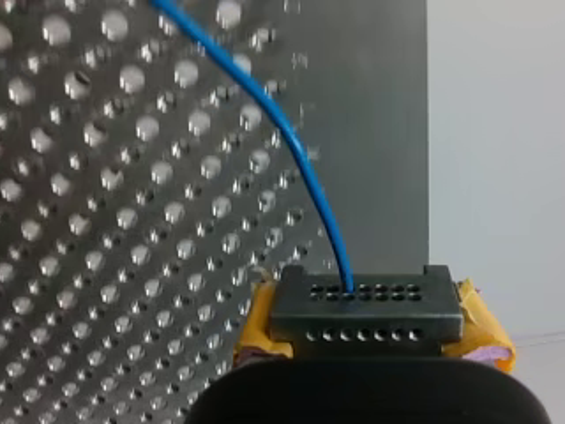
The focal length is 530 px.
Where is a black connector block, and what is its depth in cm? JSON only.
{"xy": [396, 318], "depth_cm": 10.9}
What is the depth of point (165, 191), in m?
0.23
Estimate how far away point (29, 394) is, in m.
0.28
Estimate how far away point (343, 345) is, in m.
0.11
